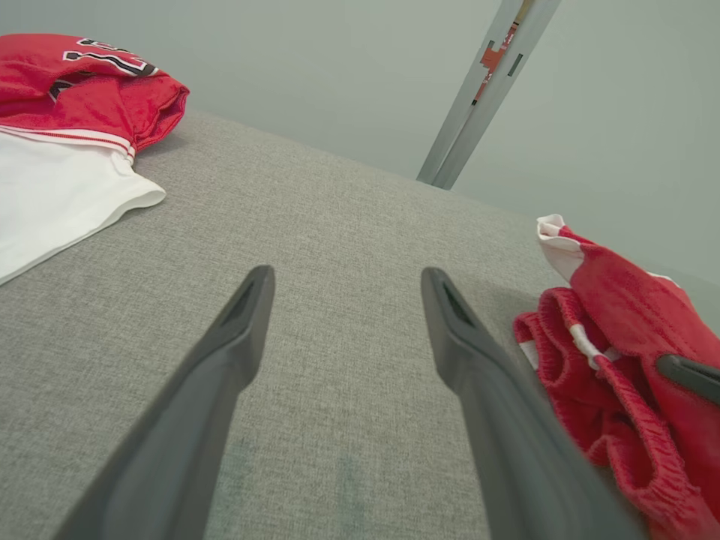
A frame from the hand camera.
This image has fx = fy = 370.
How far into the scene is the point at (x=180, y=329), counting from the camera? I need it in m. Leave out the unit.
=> 0.181
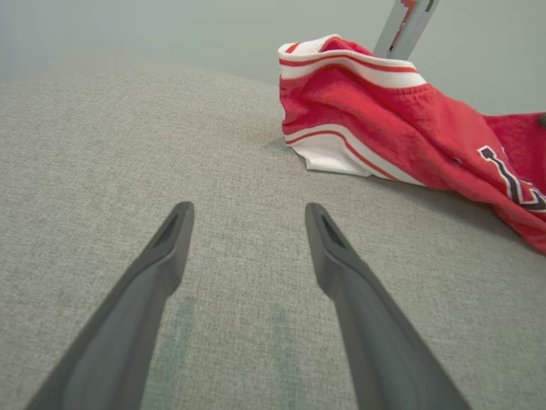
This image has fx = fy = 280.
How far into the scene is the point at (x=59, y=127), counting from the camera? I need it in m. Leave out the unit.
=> 0.203
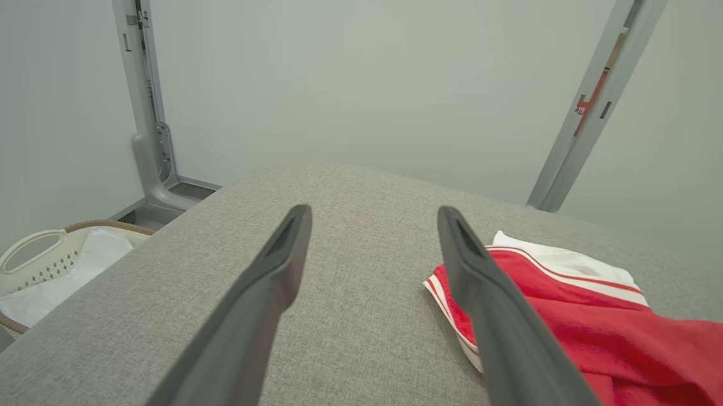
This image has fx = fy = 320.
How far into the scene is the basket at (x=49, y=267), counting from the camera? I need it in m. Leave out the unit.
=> 0.554
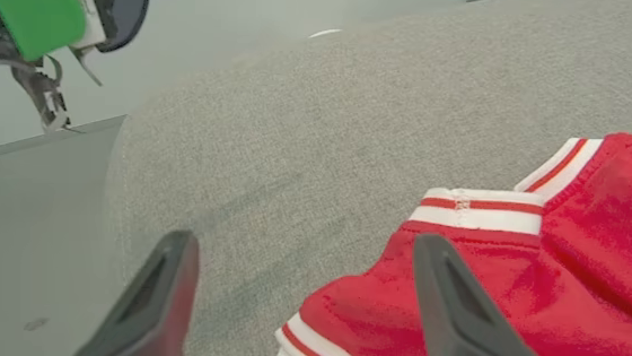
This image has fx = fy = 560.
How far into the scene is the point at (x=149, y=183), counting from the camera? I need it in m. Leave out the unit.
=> 0.334
